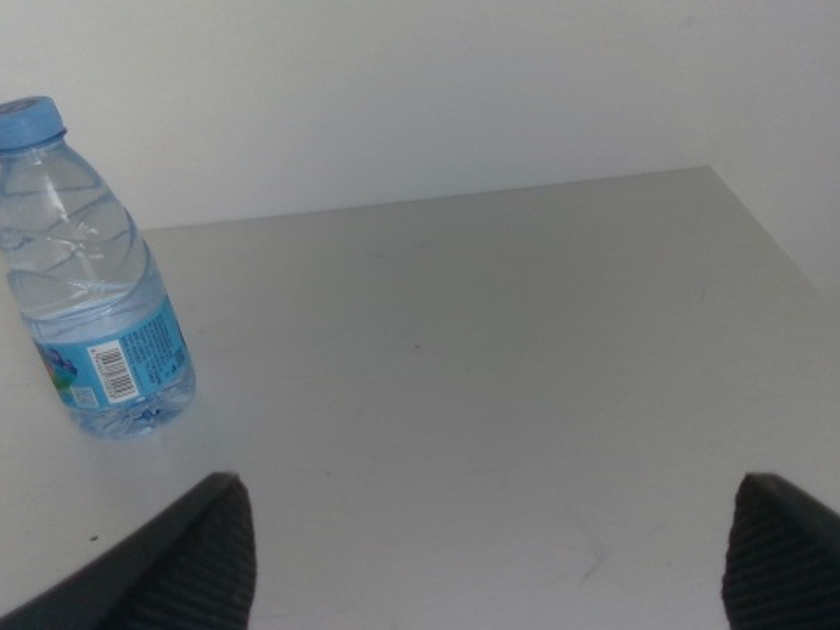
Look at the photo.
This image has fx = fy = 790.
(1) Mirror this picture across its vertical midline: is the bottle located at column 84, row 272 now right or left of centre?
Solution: right
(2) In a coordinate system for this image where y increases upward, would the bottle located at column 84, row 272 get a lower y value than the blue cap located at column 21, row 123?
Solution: yes
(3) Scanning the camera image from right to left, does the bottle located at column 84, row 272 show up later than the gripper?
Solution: yes
